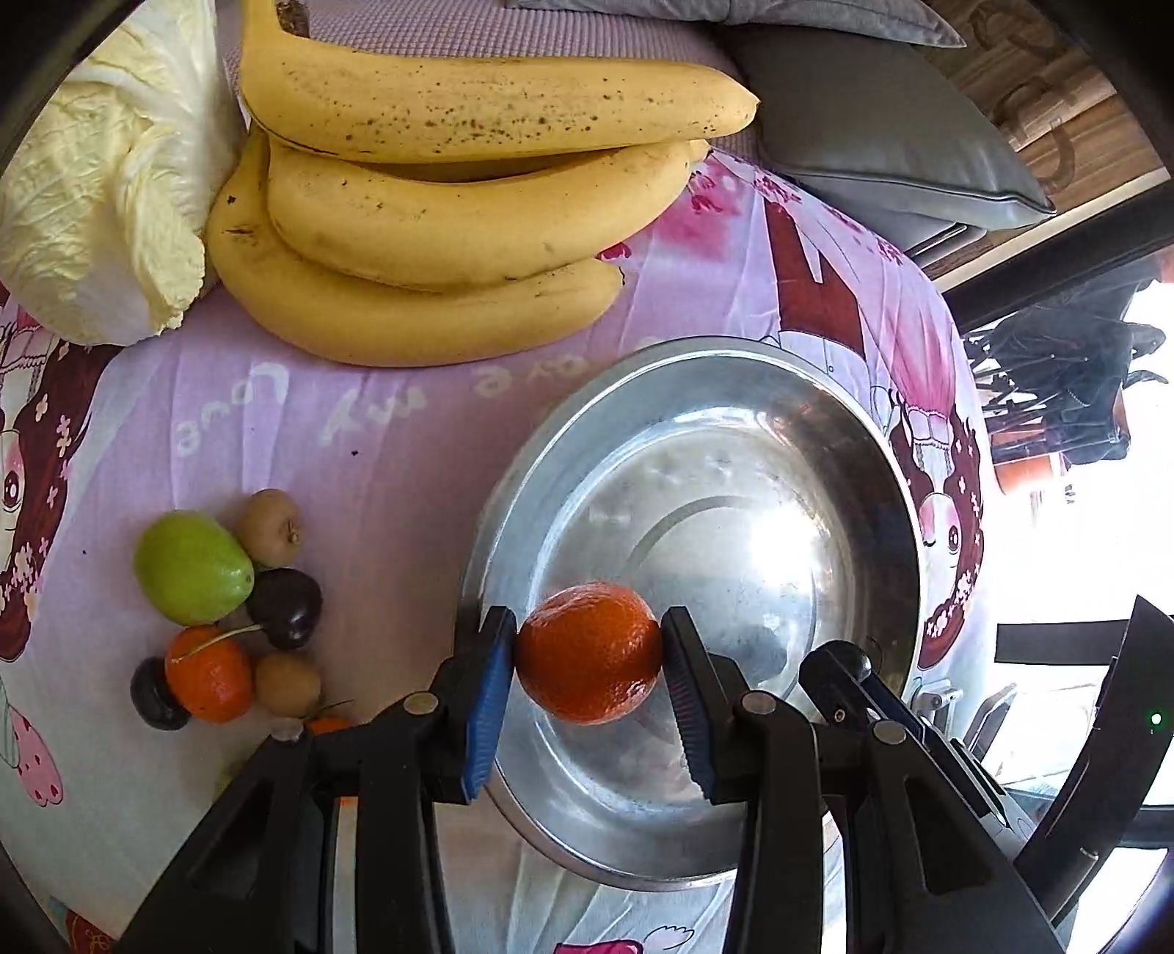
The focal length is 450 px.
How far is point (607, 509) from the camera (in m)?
0.178
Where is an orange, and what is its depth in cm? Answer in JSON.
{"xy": [588, 647], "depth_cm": 10.3}
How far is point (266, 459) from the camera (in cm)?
13.8
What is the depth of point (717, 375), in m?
0.173
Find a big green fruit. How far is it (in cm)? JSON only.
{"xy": [210, 588], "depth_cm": 10.5}
